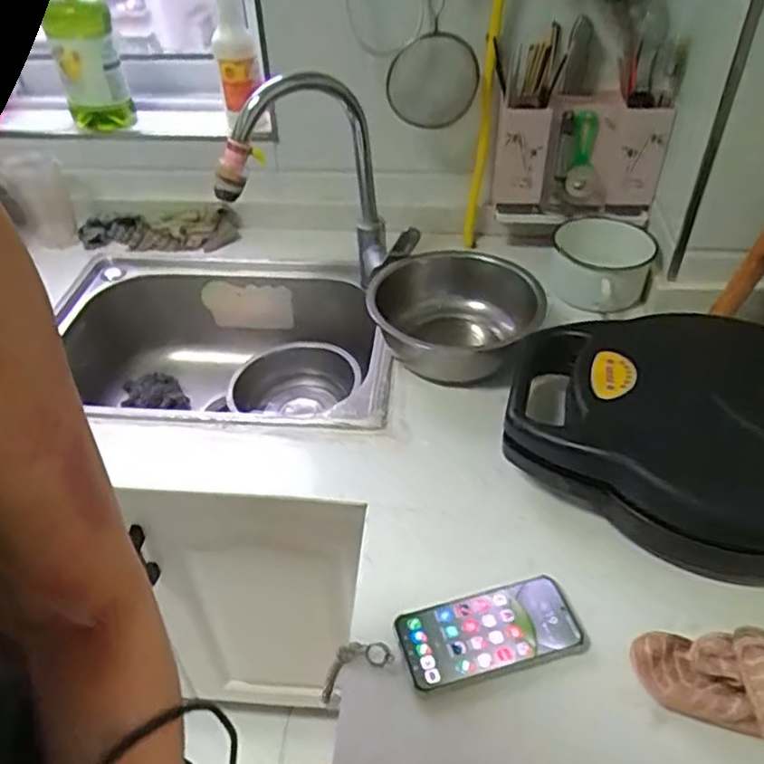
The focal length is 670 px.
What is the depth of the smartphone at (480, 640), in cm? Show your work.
Edges: (403, 658), (573, 611)
True size parallel to the image plane: about 15.9 cm
Apparent size = sqrt((573 - 403)^2 + (658 - 611)^2) = 176 px
Depth = focal length * true size / apparent size = 670 * 15.9 / 176 = 60.5 cm
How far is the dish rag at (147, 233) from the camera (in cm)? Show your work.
Edges: (78, 229), (239, 229)
True size parallel to the image plane: about 26.7 cm
Apparent size = 239 - 78 = 161 px
Depth = focal length * true size / apparent size = 670 * 26.7 / 161 = 111.1 cm
